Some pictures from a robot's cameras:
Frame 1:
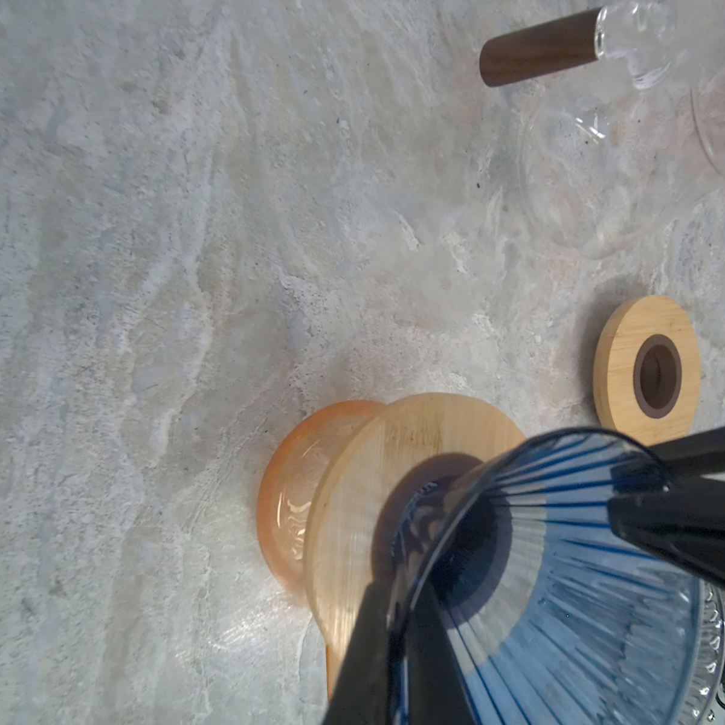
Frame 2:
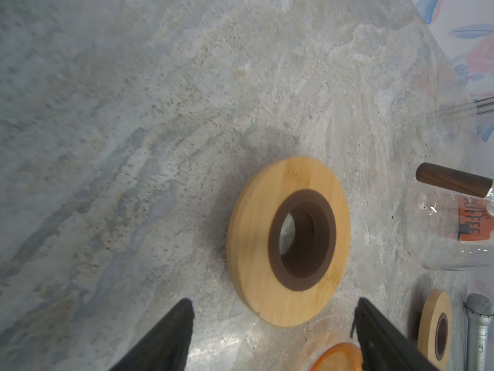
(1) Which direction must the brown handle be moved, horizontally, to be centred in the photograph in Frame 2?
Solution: Left.
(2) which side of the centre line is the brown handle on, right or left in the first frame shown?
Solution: Right.
